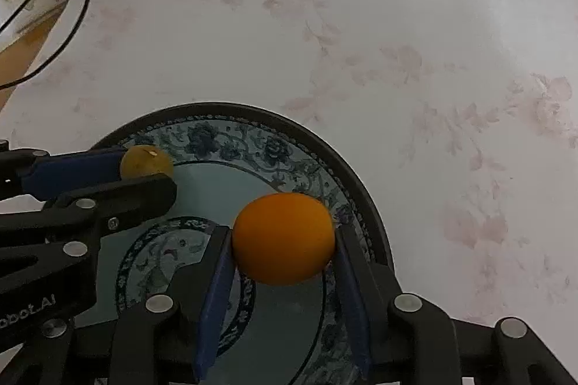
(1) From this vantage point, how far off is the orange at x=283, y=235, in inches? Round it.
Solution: Around 4 in.
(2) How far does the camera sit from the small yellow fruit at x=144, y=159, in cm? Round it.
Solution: I'd say 15 cm.
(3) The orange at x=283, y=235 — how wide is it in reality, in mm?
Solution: 33 mm or so.
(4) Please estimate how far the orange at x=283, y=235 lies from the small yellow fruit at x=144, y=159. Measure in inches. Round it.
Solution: Roughly 3 in.
